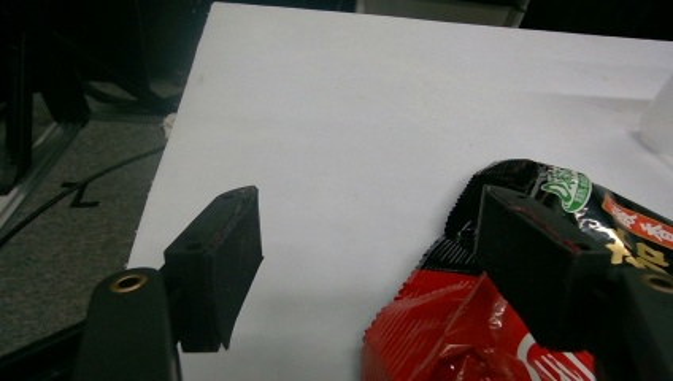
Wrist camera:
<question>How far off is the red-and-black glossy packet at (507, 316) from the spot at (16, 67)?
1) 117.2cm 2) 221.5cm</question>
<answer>1</answer>
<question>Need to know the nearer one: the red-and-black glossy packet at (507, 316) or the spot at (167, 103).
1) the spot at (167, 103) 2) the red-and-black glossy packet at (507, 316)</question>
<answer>2</answer>
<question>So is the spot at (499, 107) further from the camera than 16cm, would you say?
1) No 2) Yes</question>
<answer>2</answer>
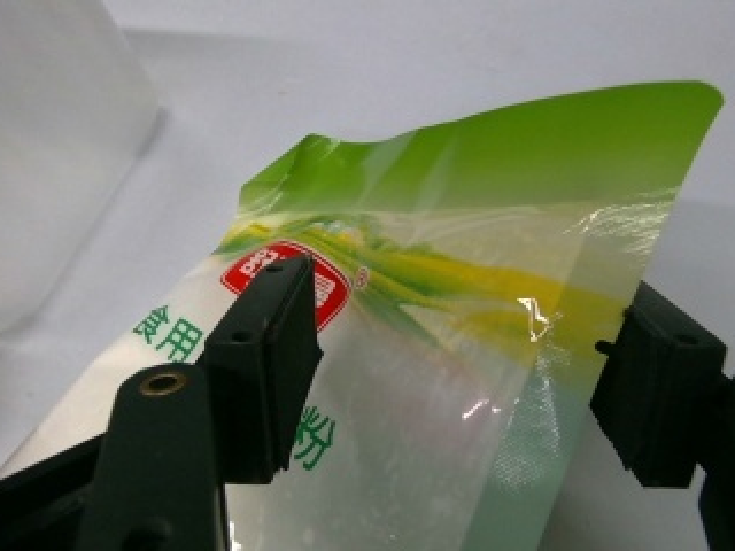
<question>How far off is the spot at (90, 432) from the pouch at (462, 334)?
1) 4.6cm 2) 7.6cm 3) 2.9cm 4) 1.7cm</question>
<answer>2</answer>
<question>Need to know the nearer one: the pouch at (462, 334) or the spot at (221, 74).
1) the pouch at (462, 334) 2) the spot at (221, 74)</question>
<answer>1</answer>
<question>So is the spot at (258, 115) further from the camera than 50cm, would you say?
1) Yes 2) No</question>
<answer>2</answer>
